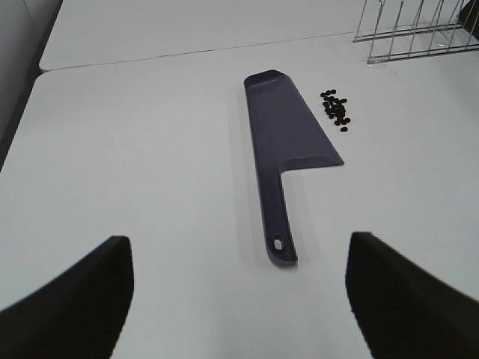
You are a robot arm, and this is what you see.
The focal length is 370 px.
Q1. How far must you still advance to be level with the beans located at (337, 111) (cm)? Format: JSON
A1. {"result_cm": 40.4}

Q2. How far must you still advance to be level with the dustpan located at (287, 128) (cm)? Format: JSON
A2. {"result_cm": 38.3}

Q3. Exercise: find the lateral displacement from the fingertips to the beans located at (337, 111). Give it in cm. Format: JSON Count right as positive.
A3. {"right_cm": 14.4}

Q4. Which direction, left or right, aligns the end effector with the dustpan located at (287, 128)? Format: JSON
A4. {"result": "right"}

